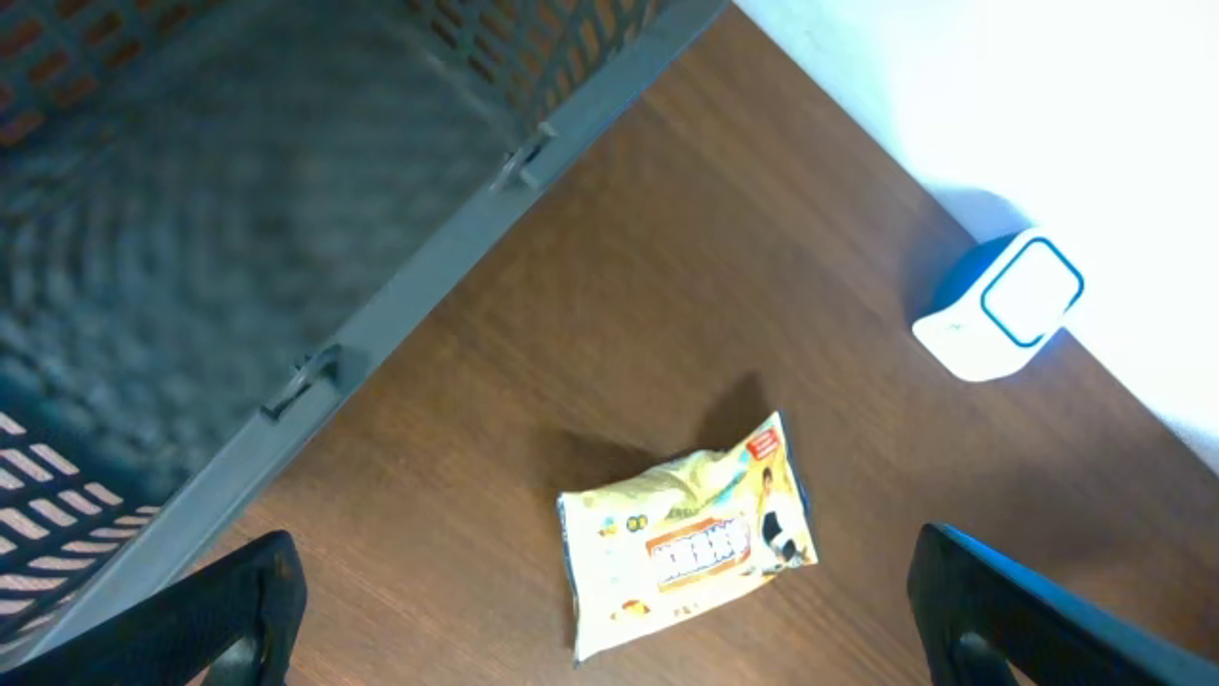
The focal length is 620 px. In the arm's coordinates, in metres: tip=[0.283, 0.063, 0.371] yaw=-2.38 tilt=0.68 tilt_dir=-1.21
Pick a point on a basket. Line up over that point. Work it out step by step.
Basket: pixel (277, 155)
Going straight down, the gripper lands at: (454, 466)
Offset right in the image ≈ -0.132 m
Offset up in the image ≈ 0.214 m
Image right, in the arm's axes = (cos(yaw), sin(yaw)) = (cos(-2.38), sin(-2.38)) = (-0.724, -0.690)
Image up, in the arm's axes = (-sin(yaw), cos(yaw)) = (0.690, -0.724)
Move = offset right × image right + offset up × image up = -0.132 × (-0.724, -0.690) + 0.214 × (0.690, -0.724) = (0.243, -0.064) m
Target = tip + move = (0.283, 0.063) + (0.243, -0.064) = (0.526, -0.001) m
Length of the move = √(0.243² + (-0.064)²) = 0.251 m
Lined up before the move (within 0.02 m)? 0.251 ≥ 0.02, so no
